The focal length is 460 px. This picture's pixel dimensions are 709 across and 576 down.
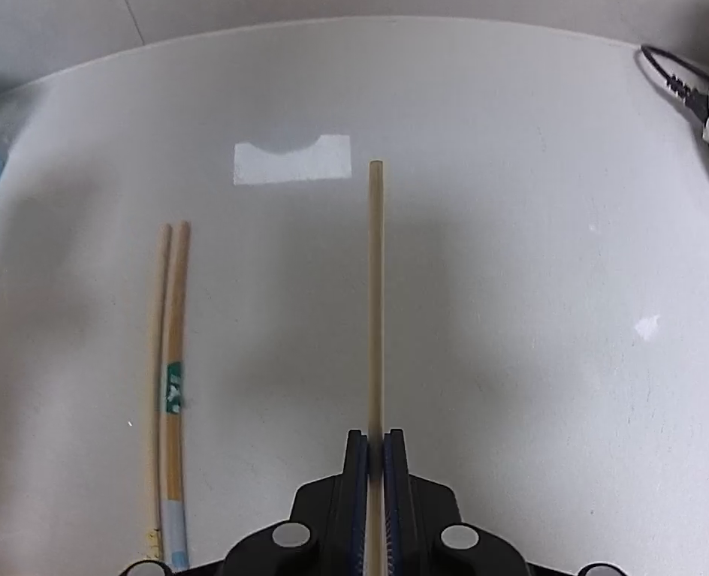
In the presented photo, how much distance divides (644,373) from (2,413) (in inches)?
15.77

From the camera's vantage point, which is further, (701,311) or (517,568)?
(701,311)

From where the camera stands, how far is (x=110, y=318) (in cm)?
25.0

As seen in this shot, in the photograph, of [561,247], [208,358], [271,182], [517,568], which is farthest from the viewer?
[271,182]

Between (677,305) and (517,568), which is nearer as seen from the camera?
(517,568)

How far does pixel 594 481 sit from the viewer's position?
20.8 cm

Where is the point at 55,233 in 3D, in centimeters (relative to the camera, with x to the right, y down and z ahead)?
(-21.1, -4.3, 27.6)

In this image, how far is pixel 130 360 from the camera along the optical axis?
240 millimetres

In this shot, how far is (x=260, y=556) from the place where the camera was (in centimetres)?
6.9

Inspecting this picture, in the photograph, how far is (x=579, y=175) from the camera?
28.4 cm

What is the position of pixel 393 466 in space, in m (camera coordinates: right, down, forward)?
(0.009, 0.042, 0.103)

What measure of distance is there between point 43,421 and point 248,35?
328mm

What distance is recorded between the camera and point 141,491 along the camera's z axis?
8.31 inches

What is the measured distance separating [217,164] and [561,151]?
0.233 meters

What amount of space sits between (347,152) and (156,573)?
0.871 feet

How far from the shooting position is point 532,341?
0.240m

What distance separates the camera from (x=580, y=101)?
0.312 m
